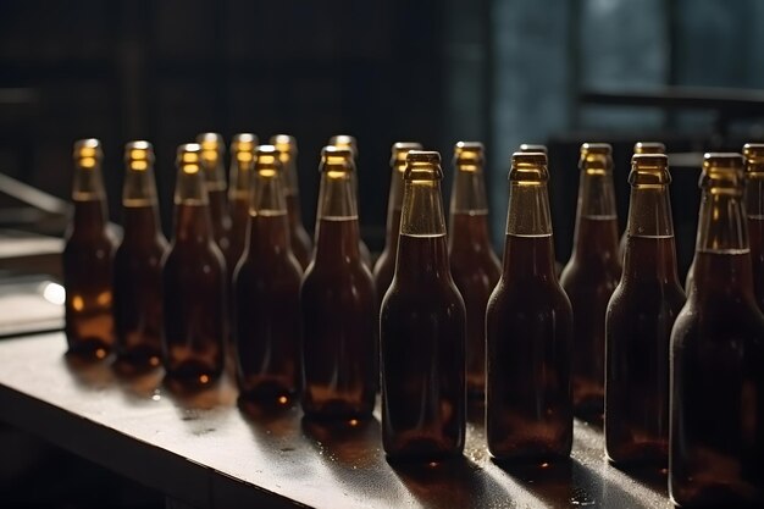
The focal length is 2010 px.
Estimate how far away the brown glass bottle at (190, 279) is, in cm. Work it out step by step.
Edges: (194, 144), (193, 386)
Actual span ≈ 22.1 cm
Span in the image = sqrt((194 - 193)^2 + (386 - 144)^2) = 242 px
Depth = focal length * actual span / span in the image = 2010 * 22.1 / 242 = 183.6 cm
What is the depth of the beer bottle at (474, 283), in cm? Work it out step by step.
Edges: (454, 149), (484, 367)
Actual span ≈ 18.6 cm
Span in the image = sqrt((484 - 454)^2 + (367 - 149)^2) = 220 px
Depth = focal length * actual span / span in the image = 2010 * 18.6 / 220 = 169.9 cm
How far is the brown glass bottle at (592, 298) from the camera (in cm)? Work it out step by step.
Edges: (609, 144), (574, 412)
Actual span ≈ 22.0 cm
Span in the image = sqrt((609 - 574)^2 + (412 - 144)^2) = 270 px
Depth = focal length * actual span / span in the image = 2010 * 22.0 / 270 = 163.8 cm
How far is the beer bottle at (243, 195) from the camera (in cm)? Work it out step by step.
Edges: (247, 132), (230, 277)
Actual span ≈ 14.2 cm
Span in the image = sqrt((247 - 230)^2 + (277 - 132)^2) = 146 px
Depth = focal length * actual span / span in the image = 2010 * 14.2 / 146 = 195.5 cm
